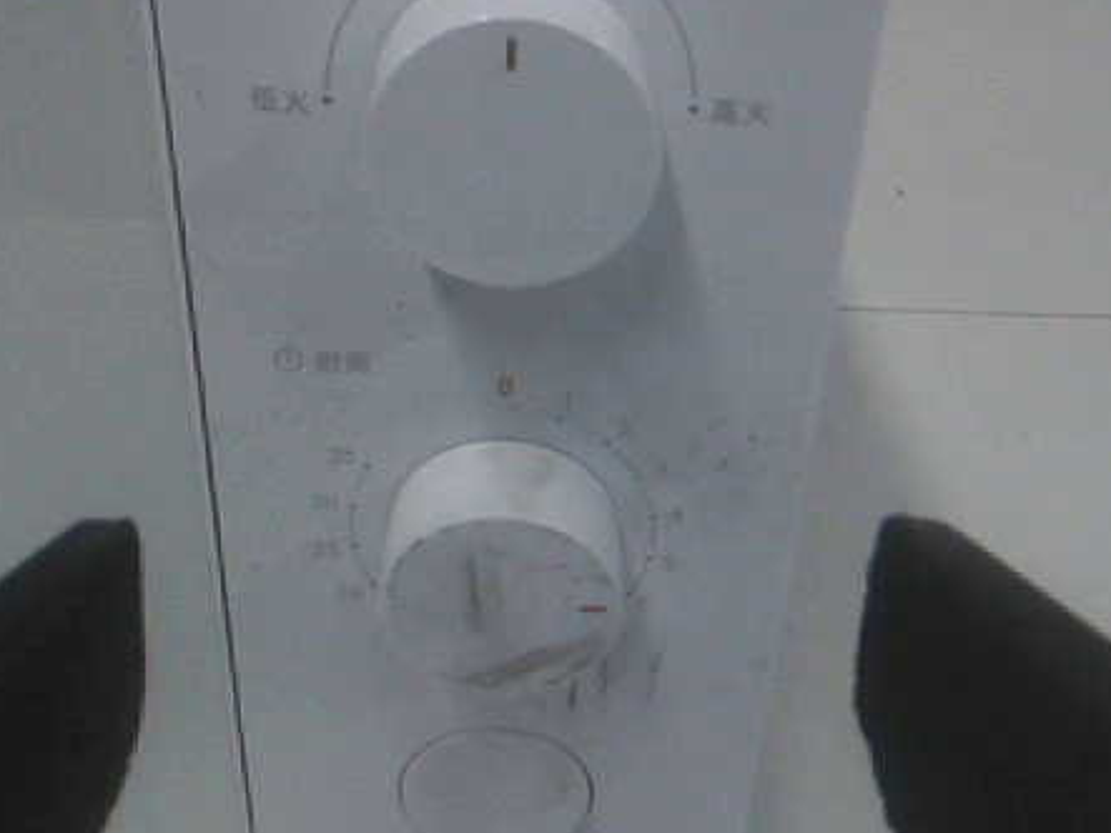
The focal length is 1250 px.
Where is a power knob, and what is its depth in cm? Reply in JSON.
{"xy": [512, 126], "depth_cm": 14.9}
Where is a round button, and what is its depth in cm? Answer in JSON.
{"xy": [495, 791], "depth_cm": 23.3}
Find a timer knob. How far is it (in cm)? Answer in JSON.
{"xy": [500, 563], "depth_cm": 18.3}
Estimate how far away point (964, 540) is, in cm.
11.1
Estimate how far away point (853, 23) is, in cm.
16.0
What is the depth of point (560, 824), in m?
0.24
